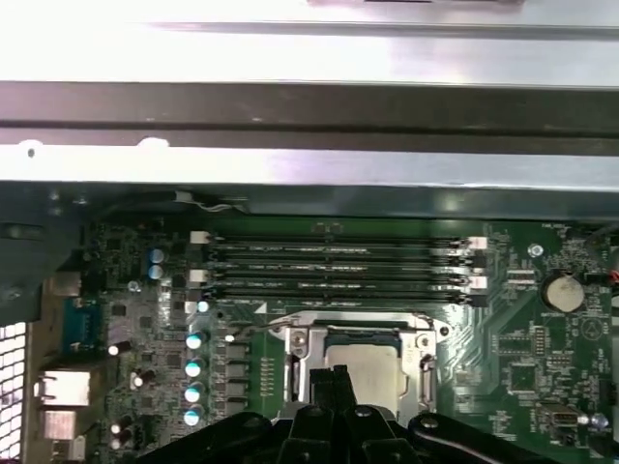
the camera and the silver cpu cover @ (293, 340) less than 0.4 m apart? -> yes
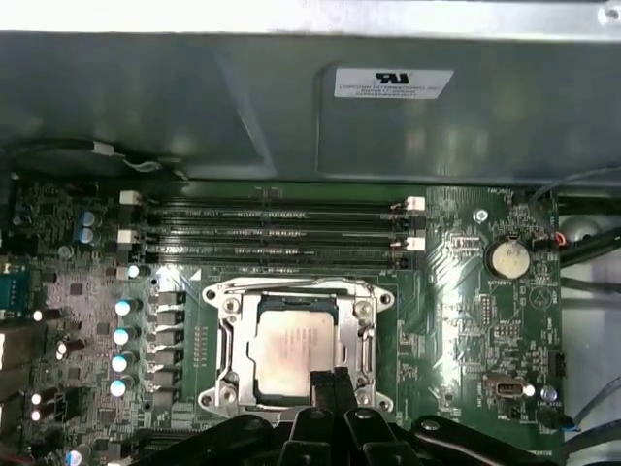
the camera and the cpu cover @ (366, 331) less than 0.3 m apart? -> yes
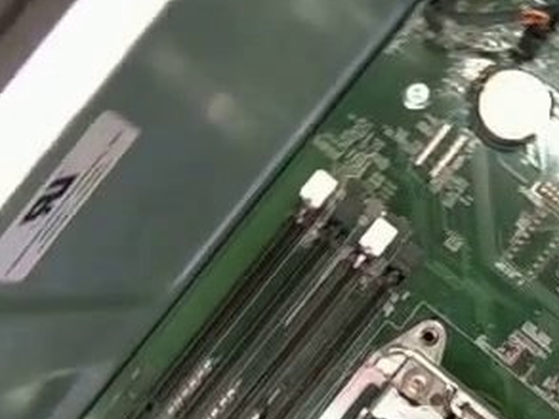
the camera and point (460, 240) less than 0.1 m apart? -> no
